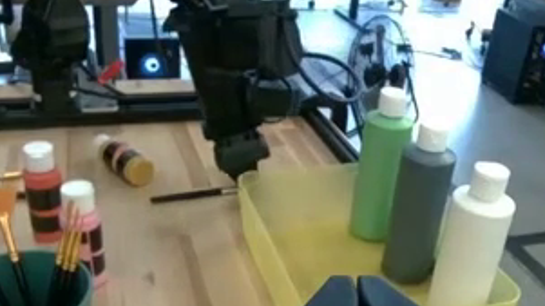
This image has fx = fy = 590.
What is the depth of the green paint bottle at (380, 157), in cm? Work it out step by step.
Real size ≈ 16.4 cm
Edges: (362, 237), (397, 89)
Size in pixels = √((397 − 362)² + (237 − 89)²) = 152 px
Distance from the camera = focal length × real size ÷ size in pixels = 590 × 16.4 ÷ 152 = 63.7 cm
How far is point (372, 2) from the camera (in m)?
5.13
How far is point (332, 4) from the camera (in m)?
5.04
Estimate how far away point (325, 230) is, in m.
0.66
